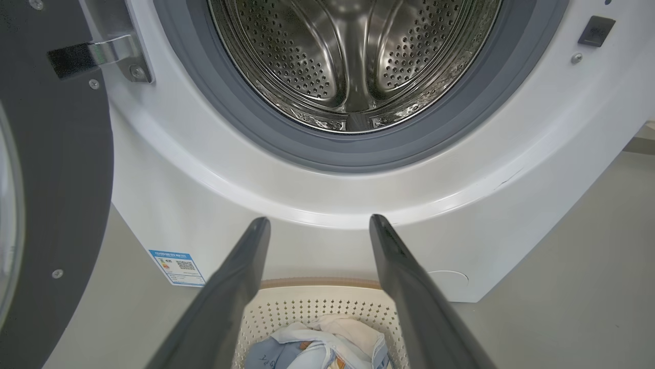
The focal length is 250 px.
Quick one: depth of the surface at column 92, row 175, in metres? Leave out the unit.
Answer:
0.188
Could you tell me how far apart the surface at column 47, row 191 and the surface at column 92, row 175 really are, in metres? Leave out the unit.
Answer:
0.034
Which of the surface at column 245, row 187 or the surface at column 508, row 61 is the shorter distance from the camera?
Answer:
surface at column 508, row 61
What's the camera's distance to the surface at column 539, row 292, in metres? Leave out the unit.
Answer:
0.492
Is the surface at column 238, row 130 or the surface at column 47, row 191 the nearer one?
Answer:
surface at column 47, row 191
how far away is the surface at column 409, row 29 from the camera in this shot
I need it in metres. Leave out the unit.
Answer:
0.457
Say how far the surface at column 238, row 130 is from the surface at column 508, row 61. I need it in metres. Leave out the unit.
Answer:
0.253
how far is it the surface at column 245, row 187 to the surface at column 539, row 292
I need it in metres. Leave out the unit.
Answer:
0.601
